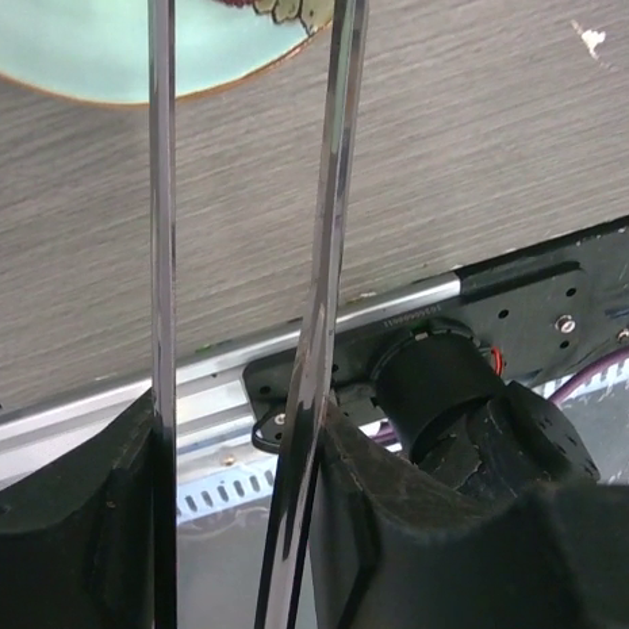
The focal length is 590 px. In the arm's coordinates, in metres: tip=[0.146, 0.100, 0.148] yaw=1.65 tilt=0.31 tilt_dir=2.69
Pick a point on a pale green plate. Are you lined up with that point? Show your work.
Pale green plate: pixel (66, 46)
Spot straight below the gripper: (188, 194)
Offset right in the picture: about -0.040 m
Offset up in the picture: about 0.065 m
Picture right, in the arm's axes = (cos(yaw), sin(yaw)) = (cos(1.65), sin(1.65)) = (-0.079, 0.997)
Picture up, in the arm's axes = (-sin(yaw), cos(yaw)) = (-0.997, -0.079)
Move = offset right * picture right + offset up * picture up = -0.040 * (-0.079, 0.997) + 0.065 * (-0.997, -0.079) = (-0.062, -0.045) m
New position = tip + move = (0.146, 0.100) + (-0.062, -0.045) = (0.084, 0.055) m
Distance to move = sqrt((-0.062)^2 + (-0.045)^2) = 0.077 m
Lined up (within 0.02 m)? 0.077 >= 0.02, so no
